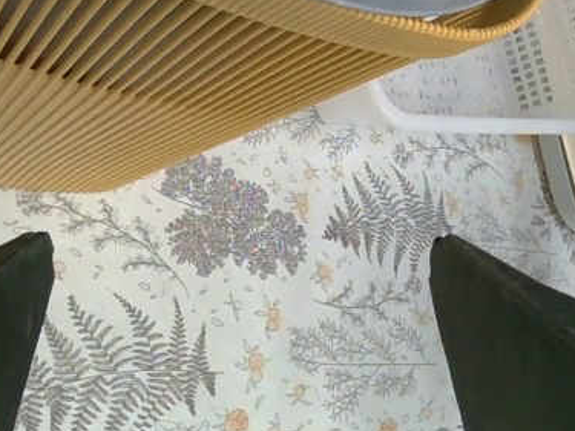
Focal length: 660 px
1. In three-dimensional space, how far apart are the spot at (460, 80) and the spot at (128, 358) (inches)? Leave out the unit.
17.9
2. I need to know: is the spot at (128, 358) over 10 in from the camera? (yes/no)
Yes
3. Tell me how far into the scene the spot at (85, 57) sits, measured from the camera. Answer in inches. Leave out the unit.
8.3
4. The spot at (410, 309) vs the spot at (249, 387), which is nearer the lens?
spot at (249, 387)
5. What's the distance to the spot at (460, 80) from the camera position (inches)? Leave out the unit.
27.3
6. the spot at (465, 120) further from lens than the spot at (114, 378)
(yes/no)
Yes
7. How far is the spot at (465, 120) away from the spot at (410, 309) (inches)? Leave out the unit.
6.7
